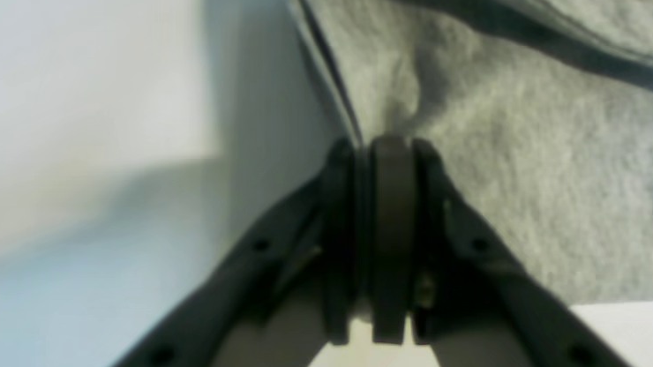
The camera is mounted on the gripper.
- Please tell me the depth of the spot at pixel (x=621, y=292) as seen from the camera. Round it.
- 13 cm.
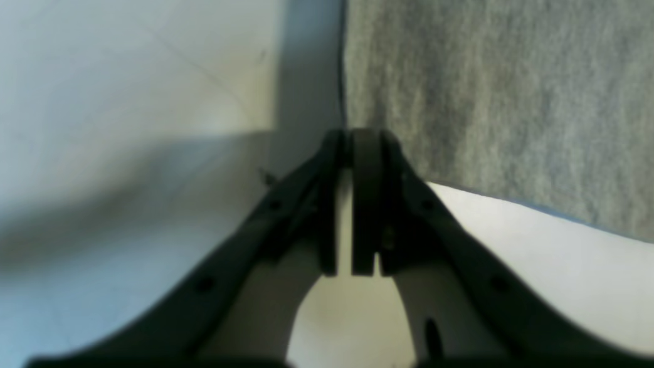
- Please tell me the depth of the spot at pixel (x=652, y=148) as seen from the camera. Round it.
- 17 cm.
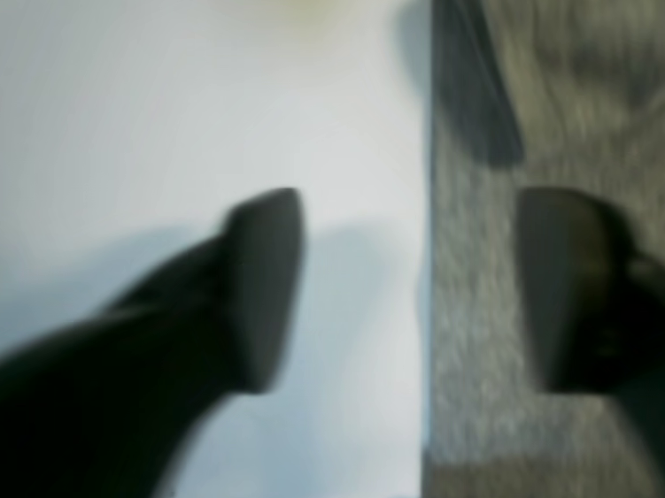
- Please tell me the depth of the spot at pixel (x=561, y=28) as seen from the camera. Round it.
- 14 cm.
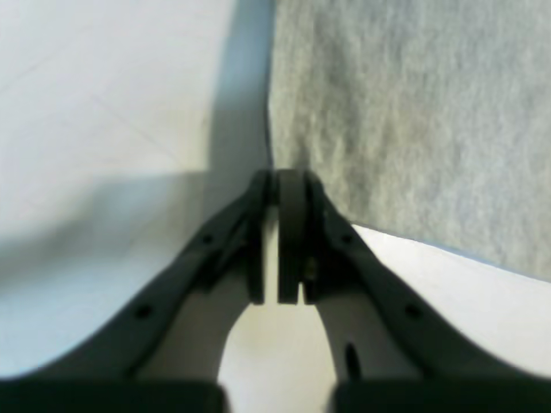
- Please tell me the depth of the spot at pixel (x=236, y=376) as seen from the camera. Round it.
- 11 cm.
